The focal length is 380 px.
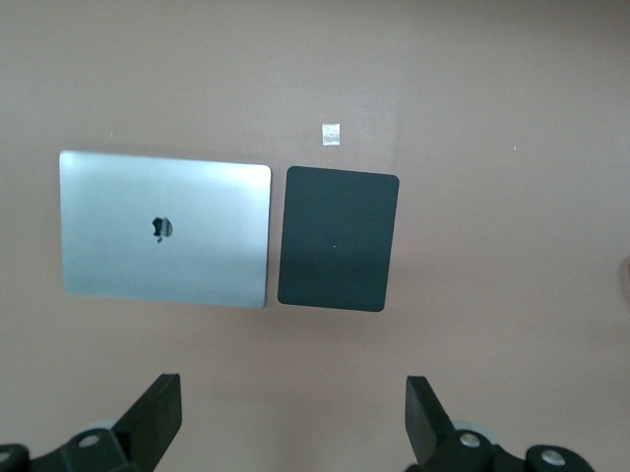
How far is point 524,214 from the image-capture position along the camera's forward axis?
56.1 centimetres

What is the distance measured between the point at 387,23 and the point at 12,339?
0.738 metres

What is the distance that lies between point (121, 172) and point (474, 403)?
648mm

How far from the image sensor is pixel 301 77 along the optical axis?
20.97 inches

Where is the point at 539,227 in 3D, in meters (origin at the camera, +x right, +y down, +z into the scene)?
(0.330, -0.019, 0.564)

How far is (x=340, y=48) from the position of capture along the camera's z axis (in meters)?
0.526

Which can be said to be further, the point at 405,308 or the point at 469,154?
the point at 405,308

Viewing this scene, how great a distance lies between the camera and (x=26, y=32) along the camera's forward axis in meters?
0.525

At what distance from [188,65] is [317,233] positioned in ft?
0.979

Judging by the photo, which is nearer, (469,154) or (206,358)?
(469,154)

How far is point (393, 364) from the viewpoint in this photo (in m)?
0.598

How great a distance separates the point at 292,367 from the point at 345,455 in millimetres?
178

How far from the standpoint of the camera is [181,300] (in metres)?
0.574

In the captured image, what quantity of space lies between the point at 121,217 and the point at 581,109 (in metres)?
0.680

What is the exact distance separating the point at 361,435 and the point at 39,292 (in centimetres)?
55.5

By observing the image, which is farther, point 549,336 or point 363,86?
point 549,336

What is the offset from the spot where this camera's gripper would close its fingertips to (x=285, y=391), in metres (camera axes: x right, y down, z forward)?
(-0.041, 0.180, 0.442)

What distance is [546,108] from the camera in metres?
0.538

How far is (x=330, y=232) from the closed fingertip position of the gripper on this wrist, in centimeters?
40.8

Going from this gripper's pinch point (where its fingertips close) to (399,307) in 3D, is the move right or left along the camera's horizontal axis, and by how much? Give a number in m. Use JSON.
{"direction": "right", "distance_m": 0.134}

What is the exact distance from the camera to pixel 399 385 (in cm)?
60.4

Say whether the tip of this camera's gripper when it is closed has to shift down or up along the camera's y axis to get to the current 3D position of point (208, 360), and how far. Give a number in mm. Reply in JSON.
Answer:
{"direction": "down", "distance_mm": 127}

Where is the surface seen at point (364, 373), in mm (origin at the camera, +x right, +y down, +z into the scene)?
(74, 210, 601)

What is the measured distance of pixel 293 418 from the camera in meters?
0.613

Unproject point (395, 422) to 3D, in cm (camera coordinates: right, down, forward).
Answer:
(12.5, 29.5, 61.4)
